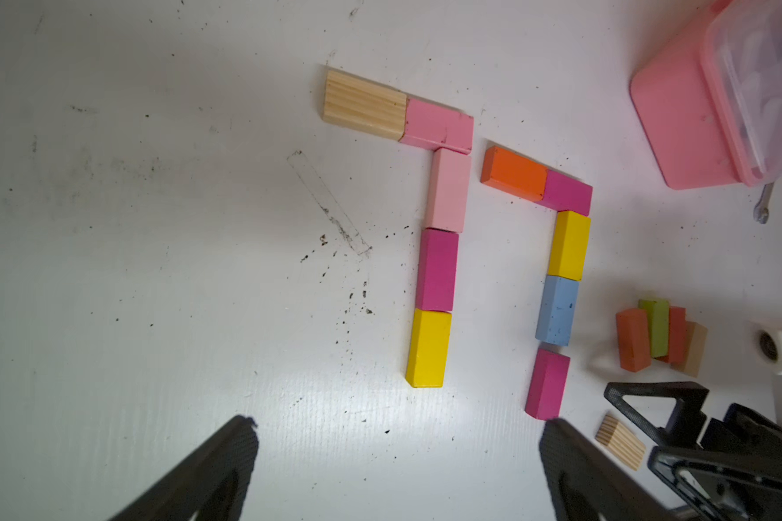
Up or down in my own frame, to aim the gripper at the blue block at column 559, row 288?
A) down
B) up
A
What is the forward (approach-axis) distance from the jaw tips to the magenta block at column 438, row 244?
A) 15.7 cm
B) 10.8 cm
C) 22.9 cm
A
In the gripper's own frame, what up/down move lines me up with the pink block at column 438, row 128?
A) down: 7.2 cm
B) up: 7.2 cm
B
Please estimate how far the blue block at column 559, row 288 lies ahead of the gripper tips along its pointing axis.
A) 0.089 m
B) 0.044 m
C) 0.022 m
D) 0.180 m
D
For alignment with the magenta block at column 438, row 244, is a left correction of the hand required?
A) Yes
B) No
B
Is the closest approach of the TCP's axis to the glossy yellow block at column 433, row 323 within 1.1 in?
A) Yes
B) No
B
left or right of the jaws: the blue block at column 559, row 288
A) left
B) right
B
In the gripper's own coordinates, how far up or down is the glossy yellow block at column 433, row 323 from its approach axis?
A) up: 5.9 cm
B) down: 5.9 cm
B
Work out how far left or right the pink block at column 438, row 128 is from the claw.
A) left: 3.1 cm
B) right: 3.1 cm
B
